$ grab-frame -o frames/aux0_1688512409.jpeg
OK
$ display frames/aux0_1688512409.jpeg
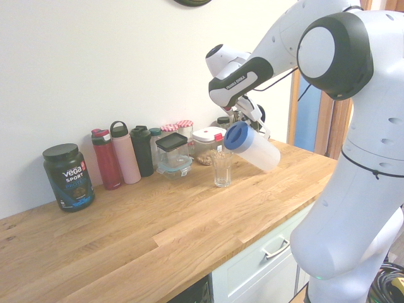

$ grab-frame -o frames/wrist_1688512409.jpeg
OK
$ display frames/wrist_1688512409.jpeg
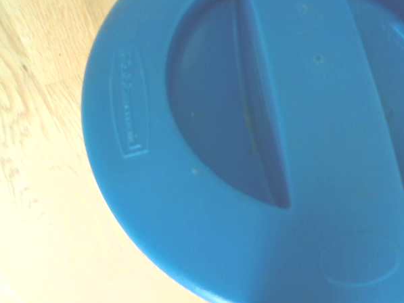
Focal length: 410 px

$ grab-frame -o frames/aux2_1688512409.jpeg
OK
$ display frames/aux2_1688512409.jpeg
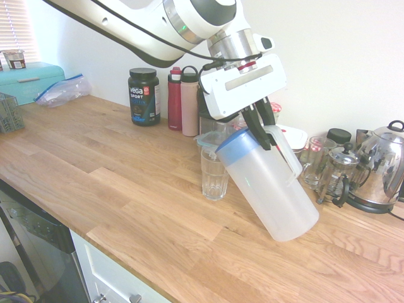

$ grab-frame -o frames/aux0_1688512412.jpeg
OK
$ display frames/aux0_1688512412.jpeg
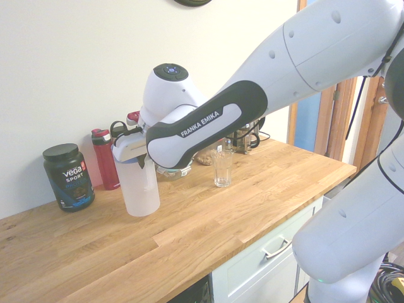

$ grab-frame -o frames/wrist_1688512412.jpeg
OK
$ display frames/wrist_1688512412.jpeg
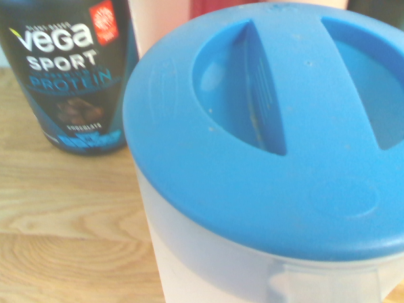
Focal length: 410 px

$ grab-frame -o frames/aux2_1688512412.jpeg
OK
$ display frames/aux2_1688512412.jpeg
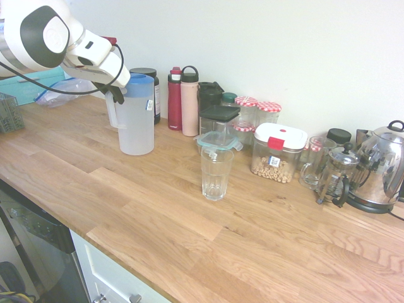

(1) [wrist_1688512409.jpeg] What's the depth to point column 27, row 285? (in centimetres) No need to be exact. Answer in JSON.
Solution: {"result_cm": 42}
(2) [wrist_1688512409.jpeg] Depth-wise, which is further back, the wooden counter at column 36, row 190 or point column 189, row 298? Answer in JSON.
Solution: {"result": "point column 189, row 298"}
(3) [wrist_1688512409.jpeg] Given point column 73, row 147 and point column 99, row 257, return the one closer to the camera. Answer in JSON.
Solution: {"result": "point column 73, row 147"}
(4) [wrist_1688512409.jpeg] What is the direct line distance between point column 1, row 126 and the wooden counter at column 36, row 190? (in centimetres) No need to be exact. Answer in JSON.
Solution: {"result_cm": 6}
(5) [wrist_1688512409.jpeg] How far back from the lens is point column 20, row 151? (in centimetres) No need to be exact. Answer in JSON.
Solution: {"result_cm": 34}
